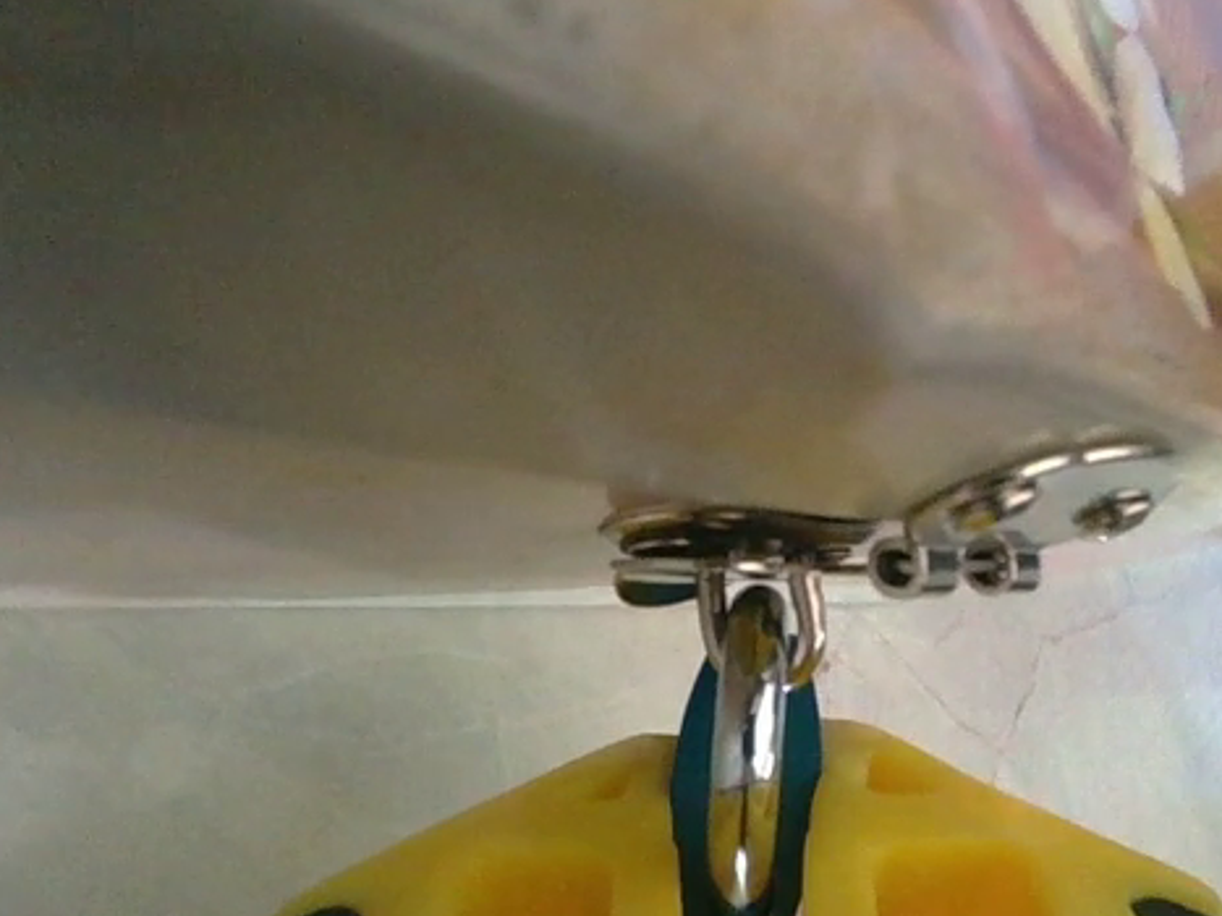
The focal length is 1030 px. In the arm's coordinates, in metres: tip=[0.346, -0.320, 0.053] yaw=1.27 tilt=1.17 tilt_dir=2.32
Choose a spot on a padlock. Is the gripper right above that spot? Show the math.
Padlock: at (747, 778)
Going straight down, the gripper lands at: (502, 816)
Gap right in the image ≈ -0.015 m, ignoring height (the point only appears right of the landing spot because of the viewpoint)
Gap up in the image ≈ 0.000 m
Image right, in the arm's axes = (cos(yaw), sin(yaw)) = (cos(1.27), sin(1.27)) = (0.296, 0.955)
Image up, in the arm's axes = (-sin(yaw), cos(yaw)) = (-0.955, 0.296)
Move = gap right × image right + gap up × image up = -0.015 × (0.296, 0.955) + 0.000 × (-0.955, 0.296) = (-0.004, -0.014) m
New position = tip + move = (0.346, -0.320) + (-0.004, -0.014) = (0.342, -0.334) m
Length of the move = √((-0.004)² + (-0.014)²) = 0.015 m
Lined up (within 0.02 m)? 0.015 < 0.02, so yes
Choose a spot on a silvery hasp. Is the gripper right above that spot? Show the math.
Silvery hasp: at (786, 537)
Going straight down, the gripper lands at: (502, 816)
Gap right in the image ≈ -0.015 m, ignoring height (the point only appears right of the landing spot because of the viewpoint)
Gap up in the image ≈ 0.016 m
Image right, in the arm's axes = (cos(yaw), sin(yaw)) = (cos(1.27), sin(1.27)) = (0.296, 0.955)
Image up, in the arm's axes = (-sin(yaw), cos(yaw)) = (-0.955, 0.296)
Move = gap right × image right + gap up × image up = -0.015 × (0.296, 0.955) + 0.016 × (-0.955, 0.296) = (-0.020, -0.010) m
New position = tip + move = (0.346, -0.320) + (-0.020, -0.010) = (0.326, -0.330) m
Length of the move = √((-0.020)² + (-0.010)²) = 0.022 m
Lined up (within 0.02 m)? 0.022 ≥ 0.02, so no
